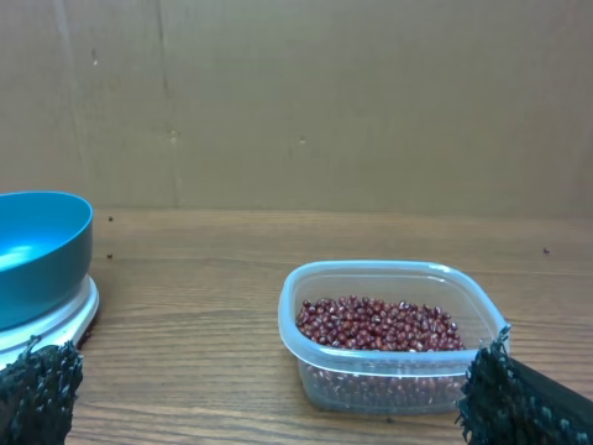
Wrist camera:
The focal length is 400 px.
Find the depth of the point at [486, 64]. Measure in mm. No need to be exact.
Somewhere near 542 millimeters.

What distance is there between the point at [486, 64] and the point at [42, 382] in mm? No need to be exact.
Just about 604 millimeters.

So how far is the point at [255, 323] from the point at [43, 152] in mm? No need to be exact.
Around 448 millimeters.

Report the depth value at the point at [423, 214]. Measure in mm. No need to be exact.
About 631 millimeters from the camera.

